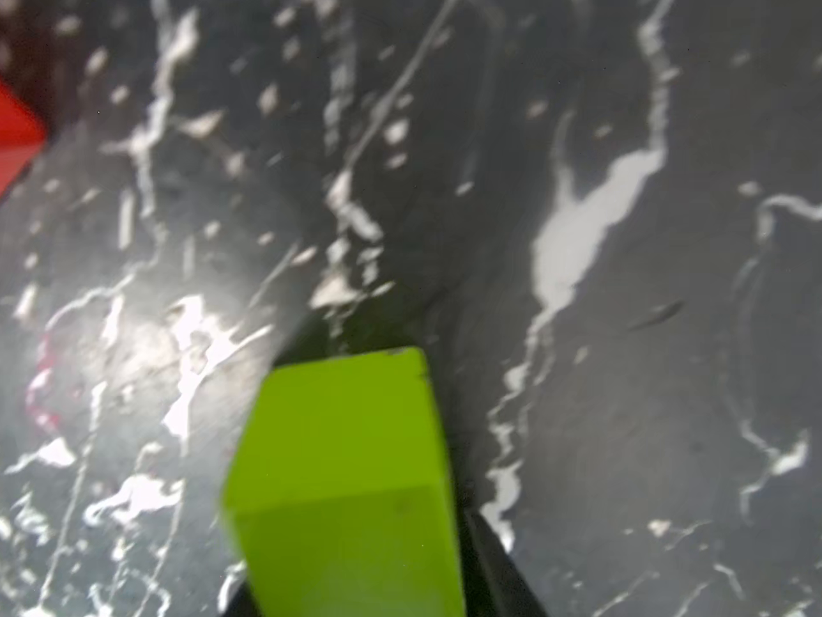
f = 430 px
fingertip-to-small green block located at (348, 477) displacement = left 1 cm, then up 4 cm, then back 2 cm
